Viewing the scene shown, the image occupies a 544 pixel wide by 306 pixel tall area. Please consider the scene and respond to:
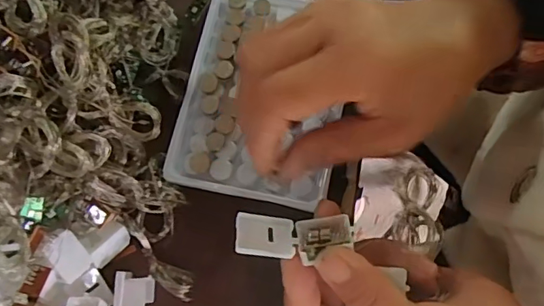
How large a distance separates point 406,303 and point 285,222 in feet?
0.213

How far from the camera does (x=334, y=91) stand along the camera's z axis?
7.92 inches

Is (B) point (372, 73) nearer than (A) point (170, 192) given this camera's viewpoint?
Yes

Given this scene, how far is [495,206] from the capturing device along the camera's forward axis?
1.009 ft

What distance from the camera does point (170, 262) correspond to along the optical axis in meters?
0.291

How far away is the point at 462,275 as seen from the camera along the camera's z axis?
25.7cm

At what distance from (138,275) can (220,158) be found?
0.082 metres

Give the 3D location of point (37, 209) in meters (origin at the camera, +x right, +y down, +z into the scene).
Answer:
(-0.118, 0.028, 0.256)

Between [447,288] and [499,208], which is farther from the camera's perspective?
[499,208]

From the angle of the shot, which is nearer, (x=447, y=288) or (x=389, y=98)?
(x=389, y=98)

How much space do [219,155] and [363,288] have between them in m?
0.116

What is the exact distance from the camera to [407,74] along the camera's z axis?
0.206 metres

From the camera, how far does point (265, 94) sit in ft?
0.674

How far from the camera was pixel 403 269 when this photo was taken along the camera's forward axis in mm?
238

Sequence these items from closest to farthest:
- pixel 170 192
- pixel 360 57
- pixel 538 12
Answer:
pixel 360 57, pixel 538 12, pixel 170 192

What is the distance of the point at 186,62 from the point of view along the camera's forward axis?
320mm

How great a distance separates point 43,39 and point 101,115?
1.90 inches

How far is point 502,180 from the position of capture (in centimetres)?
30.5

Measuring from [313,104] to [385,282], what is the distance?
8.6 centimetres

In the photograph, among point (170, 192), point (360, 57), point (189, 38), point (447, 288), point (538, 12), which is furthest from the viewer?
point (189, 38)

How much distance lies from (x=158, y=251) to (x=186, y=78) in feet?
0.356

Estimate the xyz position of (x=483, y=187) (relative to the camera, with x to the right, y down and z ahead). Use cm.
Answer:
(14.6, 2.4, 33.7)

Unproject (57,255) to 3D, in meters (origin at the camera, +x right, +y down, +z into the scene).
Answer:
(-0.109, 0.052, 0.259)
